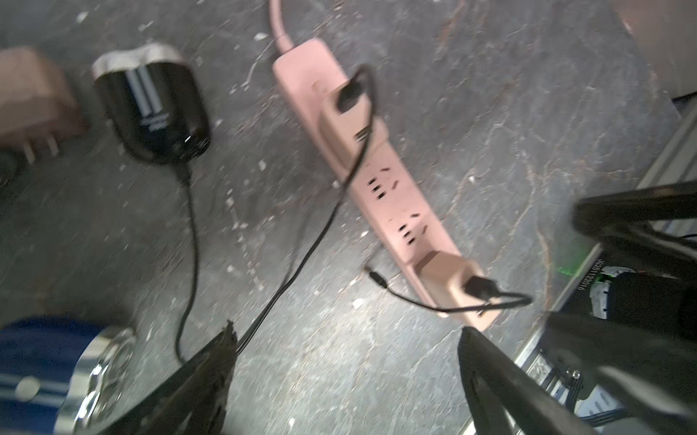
<question>need to line up on the pink power strip at (386,194), how much each way
Round it.</question>
<answer>3 cm to the right / 1 cm up</answer>
<question>How far from the camera would you say the pink power strip at (386,194) is? Round it.</question>
<answer>19 cm</answer>
